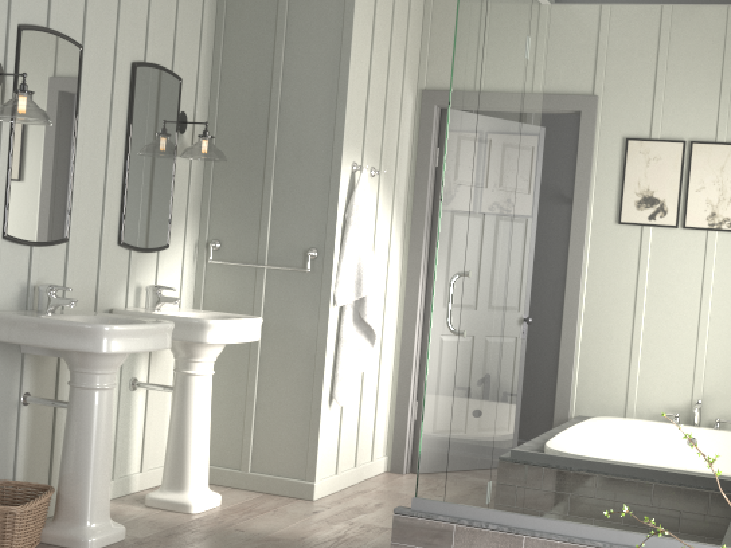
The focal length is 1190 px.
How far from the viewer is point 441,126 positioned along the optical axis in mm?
6789

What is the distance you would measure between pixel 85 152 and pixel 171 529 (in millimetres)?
1661

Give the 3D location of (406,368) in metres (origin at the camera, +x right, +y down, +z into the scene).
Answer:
(0.23, 0.54, 6.76)

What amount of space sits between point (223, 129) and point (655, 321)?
3.18 metres

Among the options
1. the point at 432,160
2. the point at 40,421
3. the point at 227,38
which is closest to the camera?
the point at 40,421

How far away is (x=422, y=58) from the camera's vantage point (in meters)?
6.77

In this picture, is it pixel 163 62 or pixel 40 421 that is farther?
pixel 163 62

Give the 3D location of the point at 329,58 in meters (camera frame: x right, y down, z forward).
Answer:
(-0.17, -1.06, 5.87)

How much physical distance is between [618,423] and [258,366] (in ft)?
9.23

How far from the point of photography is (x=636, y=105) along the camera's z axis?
3.48 metres

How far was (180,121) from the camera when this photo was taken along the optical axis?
5849 mm

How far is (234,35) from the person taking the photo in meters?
6.07

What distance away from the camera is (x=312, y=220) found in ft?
19.3

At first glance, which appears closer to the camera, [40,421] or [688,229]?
[688,229]

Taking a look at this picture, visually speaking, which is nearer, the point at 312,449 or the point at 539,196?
the point at 539,196

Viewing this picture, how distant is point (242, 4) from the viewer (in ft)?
19.9

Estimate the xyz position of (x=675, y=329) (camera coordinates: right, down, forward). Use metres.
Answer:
(0.90, 0.16, 3.43)

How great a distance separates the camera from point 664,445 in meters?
3.44

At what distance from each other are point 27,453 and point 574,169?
8.80ft

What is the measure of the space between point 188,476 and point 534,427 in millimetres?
2324

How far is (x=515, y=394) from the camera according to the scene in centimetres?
361

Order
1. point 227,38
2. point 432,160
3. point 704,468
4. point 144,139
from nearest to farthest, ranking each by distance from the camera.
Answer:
point 704,468 < point 144,139 < point 227,38 < point 432,160

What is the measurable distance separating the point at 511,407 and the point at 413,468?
3292mm
